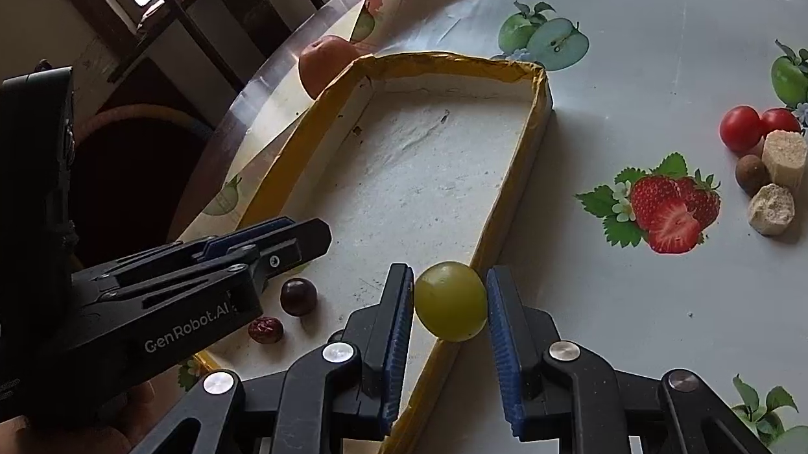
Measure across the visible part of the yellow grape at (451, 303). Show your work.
Physical span ≈ 2.6 cm
Opposite edges: (451, 261), (451, 342)
Apparent span = 342 − 261 = 81 px
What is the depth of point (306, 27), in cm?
67.1
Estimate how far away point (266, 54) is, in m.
1.120
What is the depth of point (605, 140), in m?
0.270
